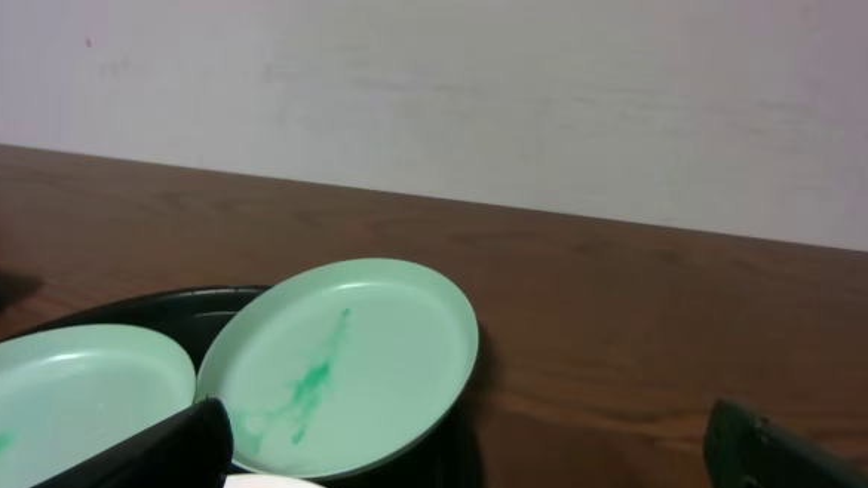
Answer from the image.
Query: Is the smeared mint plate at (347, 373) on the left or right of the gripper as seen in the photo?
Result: Left
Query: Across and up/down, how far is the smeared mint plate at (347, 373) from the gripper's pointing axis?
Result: Left by 3.0 inches and down by 5.0 inches
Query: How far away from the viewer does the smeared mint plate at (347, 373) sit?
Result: 12.5 inches
